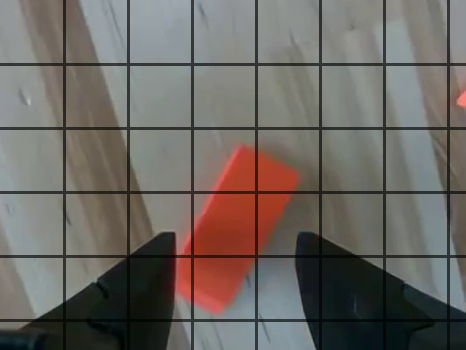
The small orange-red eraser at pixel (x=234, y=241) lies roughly one centimetre from the fingertips.
